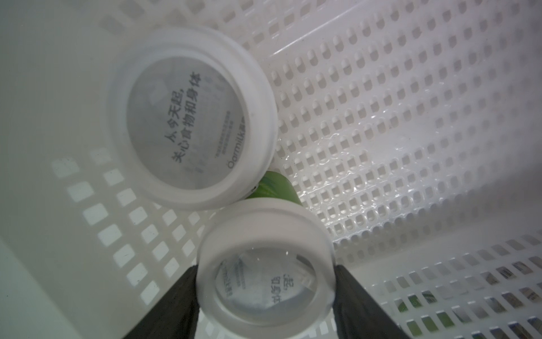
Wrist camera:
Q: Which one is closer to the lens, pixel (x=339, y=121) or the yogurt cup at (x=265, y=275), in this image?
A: yogurt cup at (x=265, y=275)
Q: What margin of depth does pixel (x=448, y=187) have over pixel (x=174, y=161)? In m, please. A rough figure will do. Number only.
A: 0.07
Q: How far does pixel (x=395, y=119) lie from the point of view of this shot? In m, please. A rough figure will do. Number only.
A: 0.14
